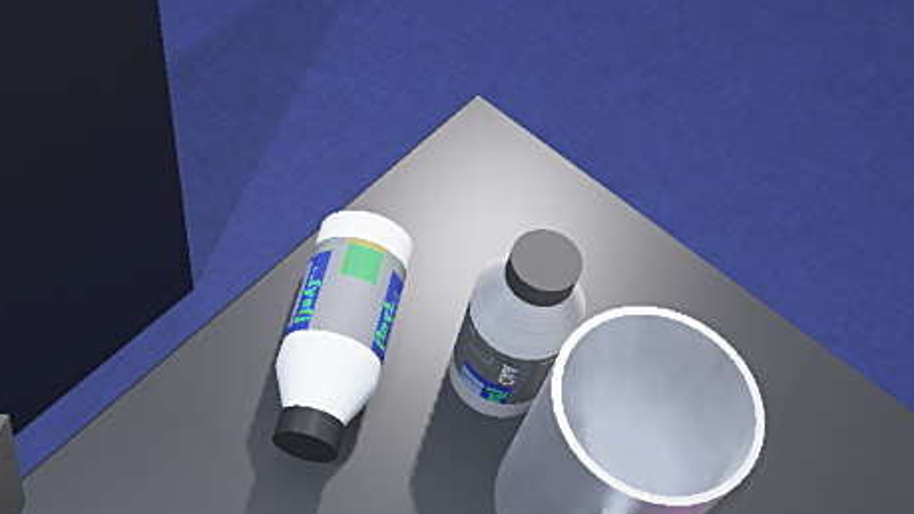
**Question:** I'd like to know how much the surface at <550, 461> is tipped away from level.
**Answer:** 90°

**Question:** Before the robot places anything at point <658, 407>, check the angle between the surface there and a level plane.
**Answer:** 90°

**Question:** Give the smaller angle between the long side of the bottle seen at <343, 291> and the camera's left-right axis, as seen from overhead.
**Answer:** 79°

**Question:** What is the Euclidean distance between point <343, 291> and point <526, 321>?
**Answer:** 8.8 cm

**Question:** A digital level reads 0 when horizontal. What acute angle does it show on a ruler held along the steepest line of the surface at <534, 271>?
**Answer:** 1°

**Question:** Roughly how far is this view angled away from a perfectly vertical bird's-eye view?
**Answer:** 34°

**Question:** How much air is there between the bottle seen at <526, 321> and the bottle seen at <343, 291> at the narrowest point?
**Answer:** 3.1 cm

